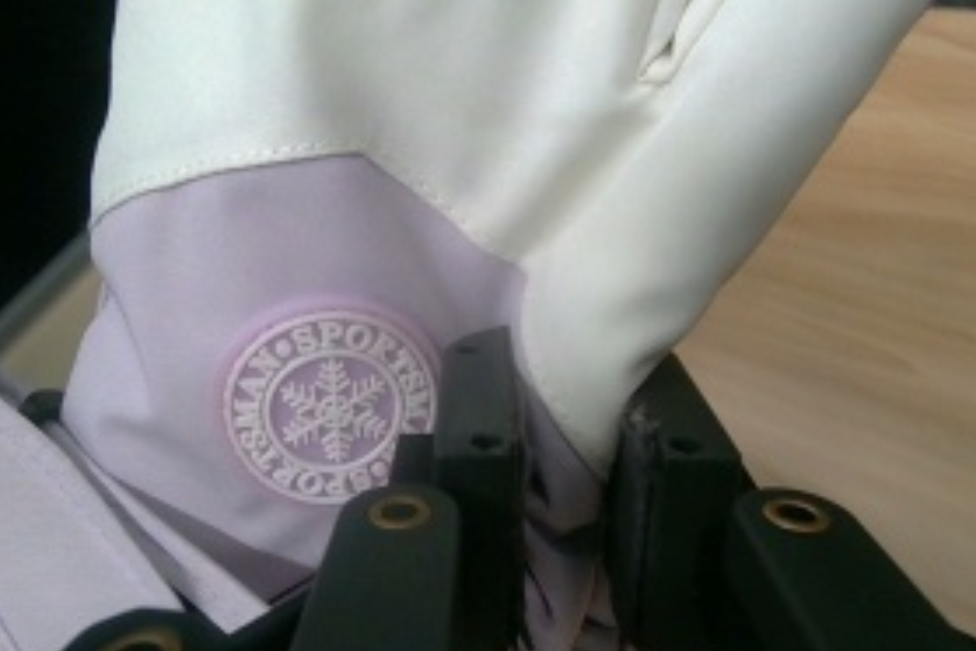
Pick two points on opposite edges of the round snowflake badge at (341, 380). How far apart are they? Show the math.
True span ≈ 2.6 cm
Edge pixels: (260, 481), (388, 323)
Span in the image = sqrt((388 - 260)^2 + (481 - 323)^2) = 203 px
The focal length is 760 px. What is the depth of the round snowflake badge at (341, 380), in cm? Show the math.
Depth = focal length * true span / span in the image = 760 * 2.6 / 203 = 9.7 cm
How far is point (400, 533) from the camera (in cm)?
6.5
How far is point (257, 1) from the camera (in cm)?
8.4
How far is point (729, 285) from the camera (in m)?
0.312
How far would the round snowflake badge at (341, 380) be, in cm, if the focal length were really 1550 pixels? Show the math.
Depth = focal length * true span / span in the image = 1550 * 2.6 / 203 = 19.9 cm
